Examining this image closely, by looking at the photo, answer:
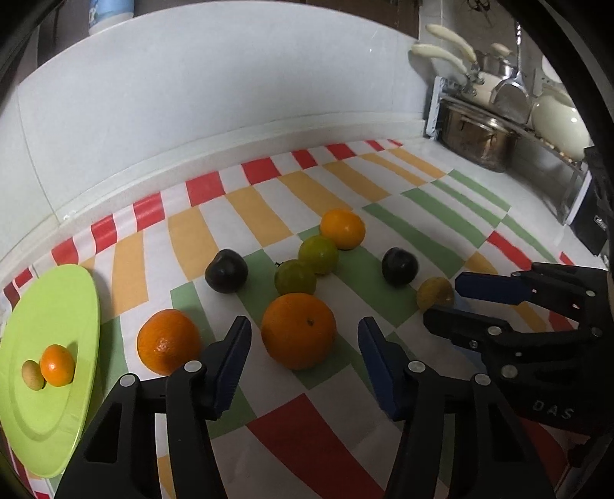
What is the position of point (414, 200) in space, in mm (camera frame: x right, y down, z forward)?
(128, -60, 257)

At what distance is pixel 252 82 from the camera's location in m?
0.240

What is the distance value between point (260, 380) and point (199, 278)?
94 mm

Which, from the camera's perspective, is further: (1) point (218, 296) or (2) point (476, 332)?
(1) point (218, 296)

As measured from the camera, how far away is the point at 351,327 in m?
0.142

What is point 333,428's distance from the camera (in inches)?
3.80

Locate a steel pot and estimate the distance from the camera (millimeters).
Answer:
(476, 142), 366 millimeters

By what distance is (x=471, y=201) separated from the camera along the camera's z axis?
0.267 metres

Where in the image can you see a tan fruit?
(33, 375)

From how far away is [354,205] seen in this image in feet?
0.801

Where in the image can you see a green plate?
(45, 423)

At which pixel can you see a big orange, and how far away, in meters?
(298, 331), 0.108 meters

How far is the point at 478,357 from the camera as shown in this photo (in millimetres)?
118

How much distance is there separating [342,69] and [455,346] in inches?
15.29

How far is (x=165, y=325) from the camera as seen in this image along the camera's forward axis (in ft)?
0.346

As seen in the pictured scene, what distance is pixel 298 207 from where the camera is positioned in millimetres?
240

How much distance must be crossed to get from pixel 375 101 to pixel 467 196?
0.242 meters

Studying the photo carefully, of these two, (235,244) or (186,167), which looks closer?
(235,244)

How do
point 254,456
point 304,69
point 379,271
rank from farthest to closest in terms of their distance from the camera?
point 304,69, point 379,271, point 254,456

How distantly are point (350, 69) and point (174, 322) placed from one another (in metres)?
0.408

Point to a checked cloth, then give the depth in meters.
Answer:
(315, 442), 0.091 meters

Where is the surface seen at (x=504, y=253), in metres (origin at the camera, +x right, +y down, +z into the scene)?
(0.217, 0.001, 0.193)
